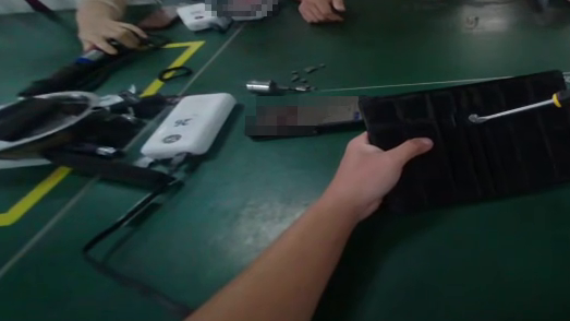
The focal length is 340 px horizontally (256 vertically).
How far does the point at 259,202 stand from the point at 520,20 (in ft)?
2.594

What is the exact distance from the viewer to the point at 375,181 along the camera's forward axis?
1.090ft

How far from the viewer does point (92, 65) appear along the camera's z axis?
91.0cm

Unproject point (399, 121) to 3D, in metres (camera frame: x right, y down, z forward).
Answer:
(0.107, -0.052, 0.351)

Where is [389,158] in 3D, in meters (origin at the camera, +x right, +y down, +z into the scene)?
(0.091, 0.000, 0.333)

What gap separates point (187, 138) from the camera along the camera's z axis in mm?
575

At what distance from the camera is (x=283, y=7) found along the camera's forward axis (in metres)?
0.958

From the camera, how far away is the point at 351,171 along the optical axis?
34.2cm

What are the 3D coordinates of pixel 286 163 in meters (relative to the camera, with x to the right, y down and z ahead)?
(0.002, 0.005, 0.502)

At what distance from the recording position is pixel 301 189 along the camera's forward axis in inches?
17.81

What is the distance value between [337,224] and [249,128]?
28.8cm

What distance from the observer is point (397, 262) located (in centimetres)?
32.8

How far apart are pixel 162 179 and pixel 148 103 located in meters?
0.264

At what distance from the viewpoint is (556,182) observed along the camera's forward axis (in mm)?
294

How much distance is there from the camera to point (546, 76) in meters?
0.297
